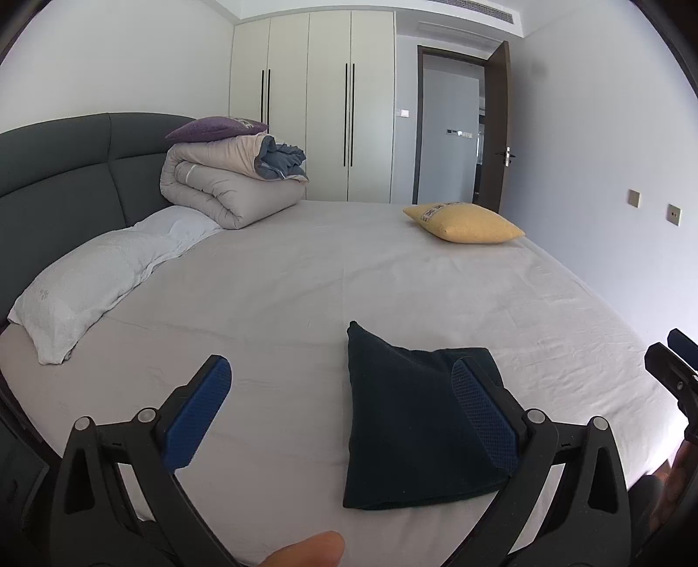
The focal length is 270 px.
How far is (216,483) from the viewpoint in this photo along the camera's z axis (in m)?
0.252

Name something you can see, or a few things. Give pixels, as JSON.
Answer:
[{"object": "yellow cushion", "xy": [467, 222]}, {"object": "rolled beige duvet", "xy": [227, 187]}, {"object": "purple cushion", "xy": [214, 129]}, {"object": "dark navy garment", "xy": [405, 418]}, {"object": "pale bed sheet", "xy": [305, 284]}, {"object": "white pillow", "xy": [96, 279]}]

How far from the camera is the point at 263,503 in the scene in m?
0.240
